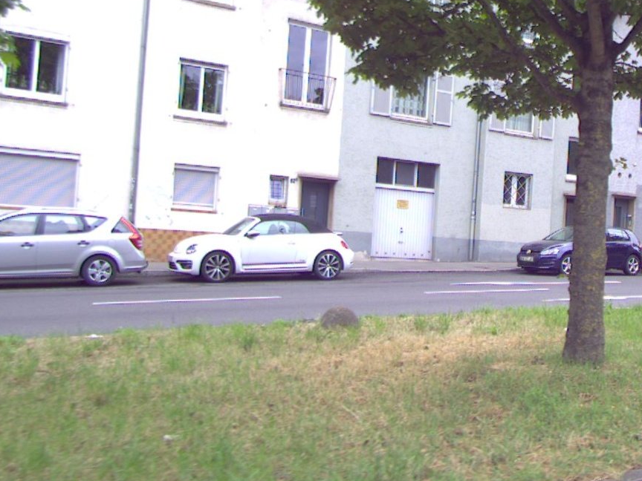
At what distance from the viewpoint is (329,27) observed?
6.89 meters

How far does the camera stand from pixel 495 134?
2338 cm

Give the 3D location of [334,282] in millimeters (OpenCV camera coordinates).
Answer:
(318, 820, 15086)

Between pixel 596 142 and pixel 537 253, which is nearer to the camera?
pixel 596 142

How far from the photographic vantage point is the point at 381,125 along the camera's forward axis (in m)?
22.3

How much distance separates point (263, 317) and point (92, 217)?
863cm

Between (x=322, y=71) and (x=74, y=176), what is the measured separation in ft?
23.9

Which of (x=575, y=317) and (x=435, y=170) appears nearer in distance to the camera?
(x=575, y=317)

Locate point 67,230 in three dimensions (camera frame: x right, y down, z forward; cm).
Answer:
(-485, -20, 1519)

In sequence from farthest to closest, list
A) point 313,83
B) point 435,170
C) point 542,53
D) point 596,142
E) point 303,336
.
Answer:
1. point 435,170
2. point 313,83
3. point 303,336
4. point 542,53
5. point 596,142

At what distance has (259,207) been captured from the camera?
21.0m

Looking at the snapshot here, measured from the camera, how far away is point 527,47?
7.63m

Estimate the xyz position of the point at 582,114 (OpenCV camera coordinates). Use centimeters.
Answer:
(231, -107, 617)

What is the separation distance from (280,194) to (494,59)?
13.8 m

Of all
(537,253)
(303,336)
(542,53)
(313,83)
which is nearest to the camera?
(542,53)

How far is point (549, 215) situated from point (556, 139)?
2591 mm

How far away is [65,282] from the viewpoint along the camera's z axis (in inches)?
585

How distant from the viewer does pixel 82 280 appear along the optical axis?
49.6ft

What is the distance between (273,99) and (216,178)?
277cm

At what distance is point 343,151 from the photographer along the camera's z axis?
21891 millimetres

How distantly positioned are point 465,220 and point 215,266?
1001 cm

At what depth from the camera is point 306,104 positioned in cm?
2143

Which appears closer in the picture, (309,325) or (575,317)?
(575,317)
